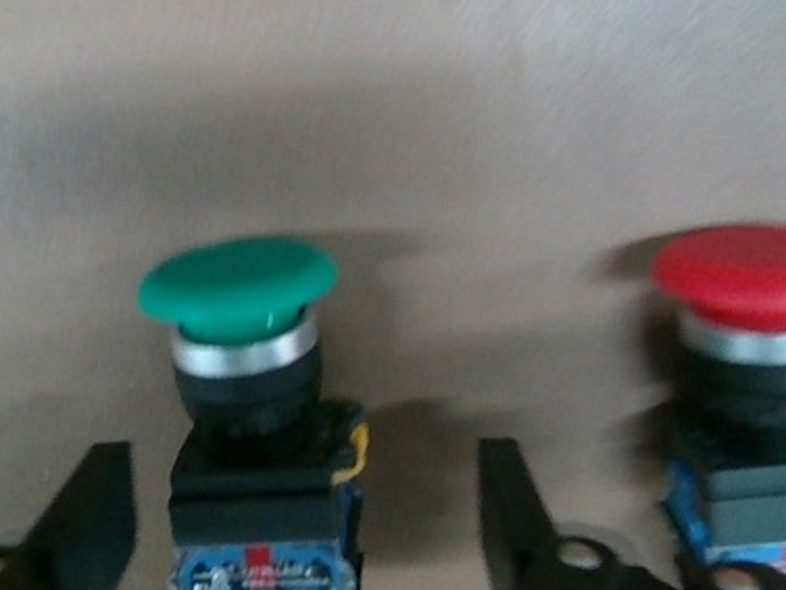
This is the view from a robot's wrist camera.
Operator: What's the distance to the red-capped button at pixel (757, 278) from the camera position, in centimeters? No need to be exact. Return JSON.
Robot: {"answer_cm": 14}
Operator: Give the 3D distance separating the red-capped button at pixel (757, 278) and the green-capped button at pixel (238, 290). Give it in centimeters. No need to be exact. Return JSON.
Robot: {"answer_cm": 9}
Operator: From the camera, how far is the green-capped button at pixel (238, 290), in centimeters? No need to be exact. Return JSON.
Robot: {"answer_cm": 15}
